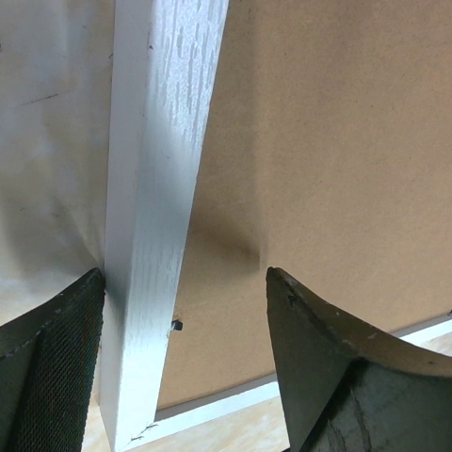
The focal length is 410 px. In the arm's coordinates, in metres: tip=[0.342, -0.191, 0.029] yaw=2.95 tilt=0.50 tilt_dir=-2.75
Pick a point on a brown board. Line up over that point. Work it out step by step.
Brown board: pixel (389, 181)
Where the gripper would land: (186, 278)
Gap right in the picture ≈ 0.090 m
Gap up in the picture ≈ 0.021 m
Picture right, in the arm's axes = (cos(yaw), sin(yaw)) = (cos(2.95), sin(2.95)) = (-0.982, 0.190)
Picture up, in the arm's axes = (-sin(yaw), cos(yaw)) = (-0.190, -0.982)
Move = gap right × picture right + gap up × picture up = 0.090 × (-0.982, 0.190) + 0.021 × (-0.190, -0.982) = (-0.092, -0.004) m
New position = tip + move = (0.342, -0.191) + (-0.092, -0.004) = (0.250, -0.195) m
Distance to move = √((-0.092)² + (-0.004)²) = 0.092 m
Lined up already (within 0.02 m)? 0.092 ≥ 0.02, so no
